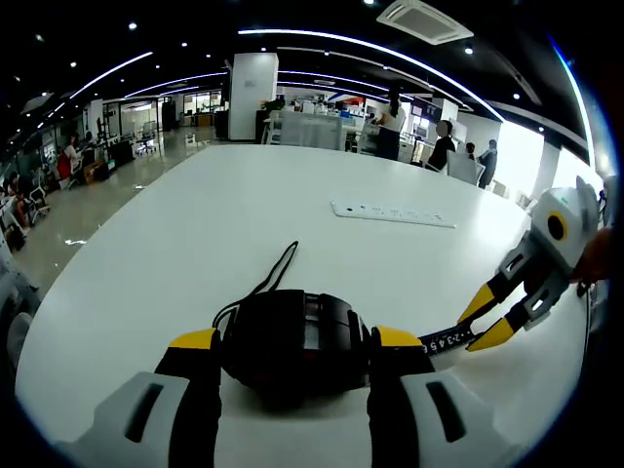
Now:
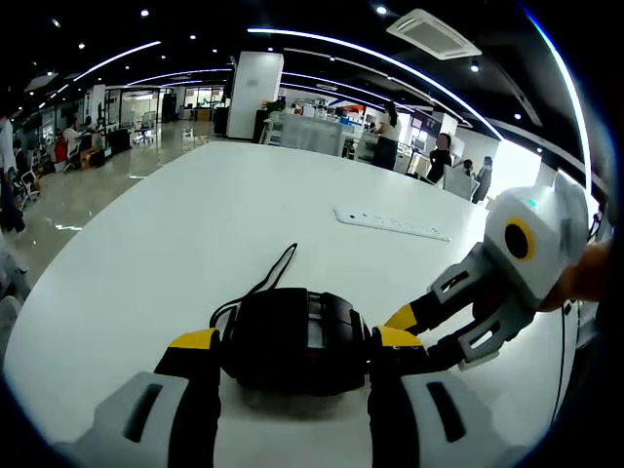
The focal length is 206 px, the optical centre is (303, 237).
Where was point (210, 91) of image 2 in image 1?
[208, 95]
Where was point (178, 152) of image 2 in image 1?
[180, 159]
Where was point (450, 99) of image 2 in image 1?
[449, 85]
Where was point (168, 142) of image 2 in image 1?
[171, 150]
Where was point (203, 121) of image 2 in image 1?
[204, 126]
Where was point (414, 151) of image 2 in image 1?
[417, 139]
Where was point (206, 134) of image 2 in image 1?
[208, 138]
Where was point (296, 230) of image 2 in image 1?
[297, 227]
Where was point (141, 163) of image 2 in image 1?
[146, 173]
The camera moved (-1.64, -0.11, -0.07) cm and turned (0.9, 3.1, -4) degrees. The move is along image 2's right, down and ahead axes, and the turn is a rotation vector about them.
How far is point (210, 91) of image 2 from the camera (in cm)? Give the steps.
In image 1: (208, 95)
Lens distortion: too large to triangulate
Depth ≈ 456.6 cm
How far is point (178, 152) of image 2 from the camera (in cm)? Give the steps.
In image 1: (180, 159)
Lens distortion: too large to triangulate
Depth ≈ 293.3 cm
